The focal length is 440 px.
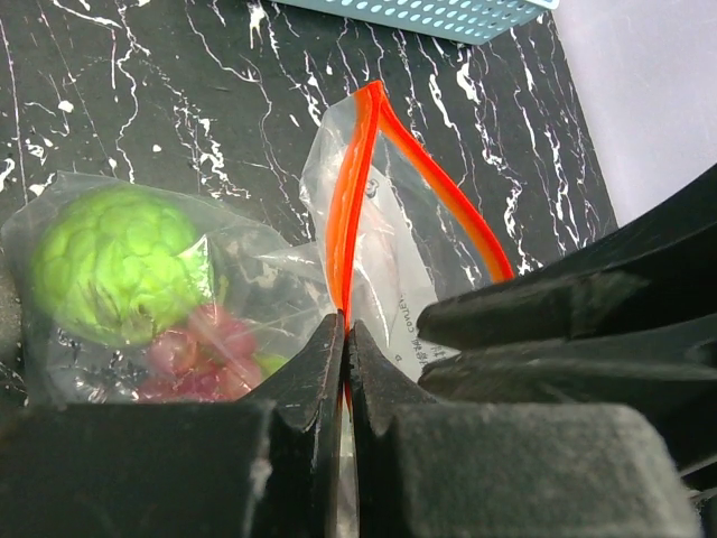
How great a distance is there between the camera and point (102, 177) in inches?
9.48

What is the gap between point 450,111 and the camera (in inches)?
16.79

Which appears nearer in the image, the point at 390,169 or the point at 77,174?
the point at 77,174

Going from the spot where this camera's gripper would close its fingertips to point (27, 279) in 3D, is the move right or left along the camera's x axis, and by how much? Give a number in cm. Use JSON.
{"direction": "left", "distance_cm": 15.8}

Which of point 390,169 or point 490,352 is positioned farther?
point 390,169

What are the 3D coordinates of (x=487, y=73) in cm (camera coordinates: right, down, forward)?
(14.8, -21.4, 47.1)

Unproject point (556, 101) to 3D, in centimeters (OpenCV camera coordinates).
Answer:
(26.1, -21.6, 55.1)

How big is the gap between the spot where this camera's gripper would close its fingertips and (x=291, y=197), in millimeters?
180

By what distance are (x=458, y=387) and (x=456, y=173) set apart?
317 mm

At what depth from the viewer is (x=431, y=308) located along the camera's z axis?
0.16 metres

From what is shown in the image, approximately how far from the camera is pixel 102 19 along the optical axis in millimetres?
250

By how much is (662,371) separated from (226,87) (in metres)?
0.28

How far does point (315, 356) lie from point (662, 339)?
0.09 m

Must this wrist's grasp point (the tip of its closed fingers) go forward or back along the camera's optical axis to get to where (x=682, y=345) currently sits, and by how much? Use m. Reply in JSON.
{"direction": "back", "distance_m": 0.035}

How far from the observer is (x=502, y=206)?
0.46 metres

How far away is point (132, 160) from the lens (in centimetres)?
25.1

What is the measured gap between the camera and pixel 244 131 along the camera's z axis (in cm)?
29.5

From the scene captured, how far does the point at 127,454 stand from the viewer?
31 mm

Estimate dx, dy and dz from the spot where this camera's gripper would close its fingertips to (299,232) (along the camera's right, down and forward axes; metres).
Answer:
(-0.034, -0.047, 0.160)

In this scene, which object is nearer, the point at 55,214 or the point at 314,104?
the point at 55,214

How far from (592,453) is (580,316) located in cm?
13.8

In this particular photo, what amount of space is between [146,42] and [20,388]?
20.6cm

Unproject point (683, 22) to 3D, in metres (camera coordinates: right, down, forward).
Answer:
(0.408, -0.305, 0.532)

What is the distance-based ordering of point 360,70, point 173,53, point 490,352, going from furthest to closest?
point 360,70, point 173,53, point 490,352

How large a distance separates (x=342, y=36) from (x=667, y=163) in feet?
1.63

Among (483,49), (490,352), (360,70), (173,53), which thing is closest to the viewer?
(490,352)

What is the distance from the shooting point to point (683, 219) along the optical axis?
0.453 ft
